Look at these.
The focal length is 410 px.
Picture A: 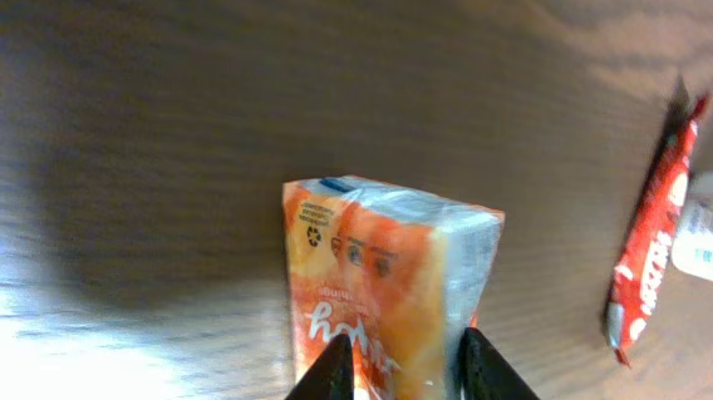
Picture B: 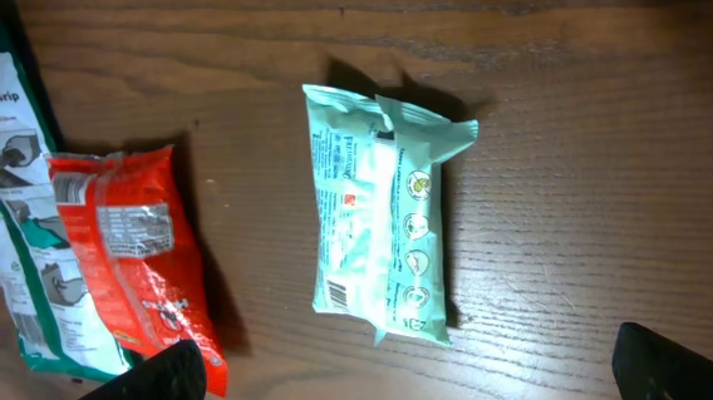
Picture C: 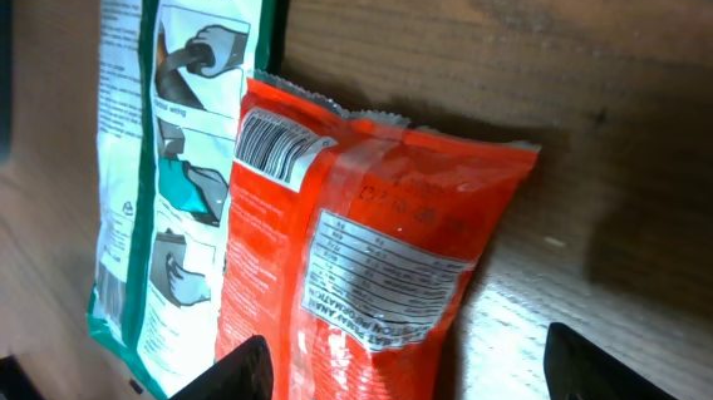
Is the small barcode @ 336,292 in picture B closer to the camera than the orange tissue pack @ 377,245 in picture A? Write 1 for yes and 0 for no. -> 0
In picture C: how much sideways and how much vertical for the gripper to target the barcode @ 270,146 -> 1.6 in left, 1.5 in up
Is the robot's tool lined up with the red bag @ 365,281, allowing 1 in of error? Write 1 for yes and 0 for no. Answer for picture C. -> 1
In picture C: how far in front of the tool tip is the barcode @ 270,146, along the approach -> 2.3 in
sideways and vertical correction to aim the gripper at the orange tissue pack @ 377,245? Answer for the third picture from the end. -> 0.2 in left, 1.3 in up
